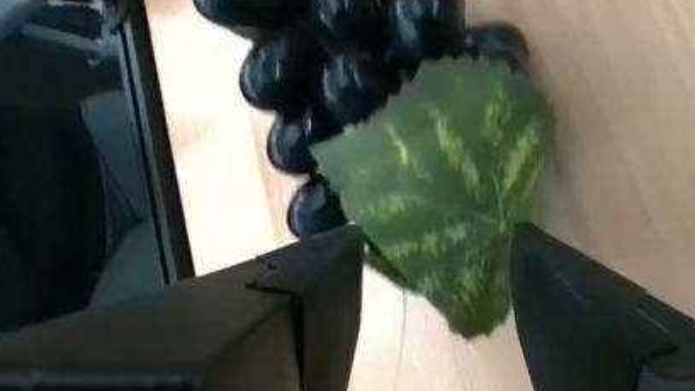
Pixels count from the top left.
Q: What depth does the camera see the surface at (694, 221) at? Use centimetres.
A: 10.3 cm
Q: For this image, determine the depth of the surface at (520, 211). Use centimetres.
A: 10.5 cm
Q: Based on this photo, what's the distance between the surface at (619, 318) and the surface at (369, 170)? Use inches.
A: 2.2 in
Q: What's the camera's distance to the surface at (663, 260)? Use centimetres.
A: 10.7 cm
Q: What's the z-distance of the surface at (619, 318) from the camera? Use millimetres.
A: 62 mm
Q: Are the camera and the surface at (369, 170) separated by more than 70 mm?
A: yep
